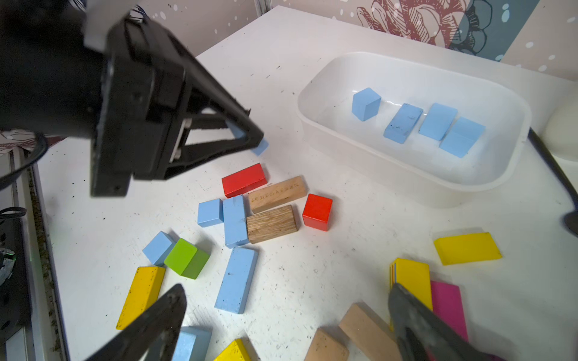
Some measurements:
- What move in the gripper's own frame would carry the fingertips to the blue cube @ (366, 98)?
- 11.7 centimetres to the right; 5.1 centimetres up; 26.5 centimetres forward
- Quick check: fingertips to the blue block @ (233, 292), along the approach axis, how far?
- 8.0 centimetres
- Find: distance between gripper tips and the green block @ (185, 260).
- 17.9 centimetres
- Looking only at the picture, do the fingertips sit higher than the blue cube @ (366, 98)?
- no
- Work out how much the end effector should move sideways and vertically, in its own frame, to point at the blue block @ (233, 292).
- 5.8 centimetres to the left; 11.0 centimetres down
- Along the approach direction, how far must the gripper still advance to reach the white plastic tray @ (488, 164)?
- 15.5 centimetres
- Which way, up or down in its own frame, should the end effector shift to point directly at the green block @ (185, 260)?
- down
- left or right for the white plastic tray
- right
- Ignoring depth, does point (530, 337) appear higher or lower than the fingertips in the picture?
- lower
